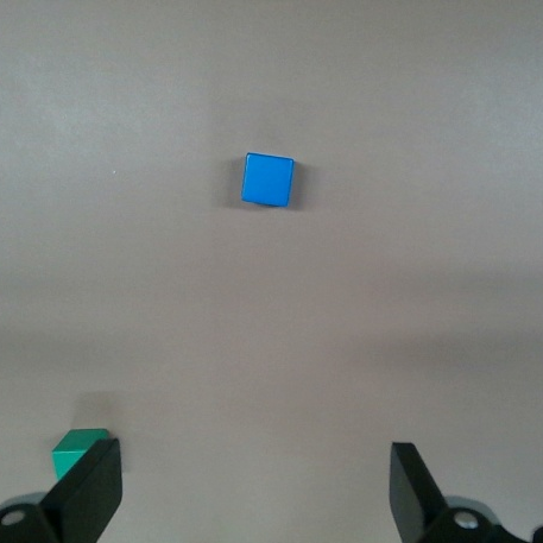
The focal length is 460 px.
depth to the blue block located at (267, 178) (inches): 18.8
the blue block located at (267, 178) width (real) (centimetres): 4.8
